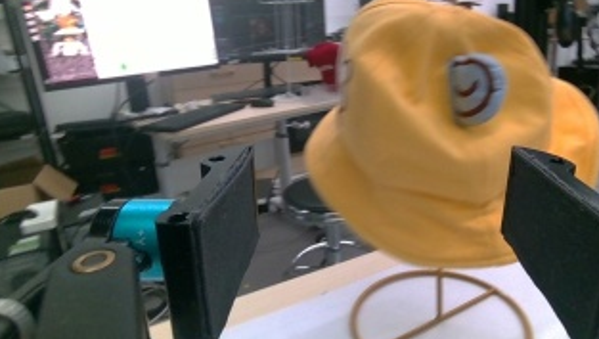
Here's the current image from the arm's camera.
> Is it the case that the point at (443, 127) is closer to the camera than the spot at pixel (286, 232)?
Yes.
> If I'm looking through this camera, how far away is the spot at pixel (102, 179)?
The distance between the lens and the spot at pixel (102, 179) is 2.58 m.
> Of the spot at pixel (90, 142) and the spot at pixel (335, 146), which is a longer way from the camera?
Of the spot at pixel (90, 142) and the spot at pixel (335, 146), the more remote from the camera is the spot at pixel (90, 142).
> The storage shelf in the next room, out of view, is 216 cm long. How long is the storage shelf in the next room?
216 cm
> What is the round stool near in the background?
A desk
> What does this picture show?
A robot gripper's black jaws are in front of a yellow bucket hat above a wire stand, with a cluttered workspace of desks and a screen behind.
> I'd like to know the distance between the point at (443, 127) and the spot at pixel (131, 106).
Measured in 3D, the distance from the point at (443, 127) to the spot at pixel (131, 106) is 1.65 m.
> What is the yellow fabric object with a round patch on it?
It is a bucket hat.
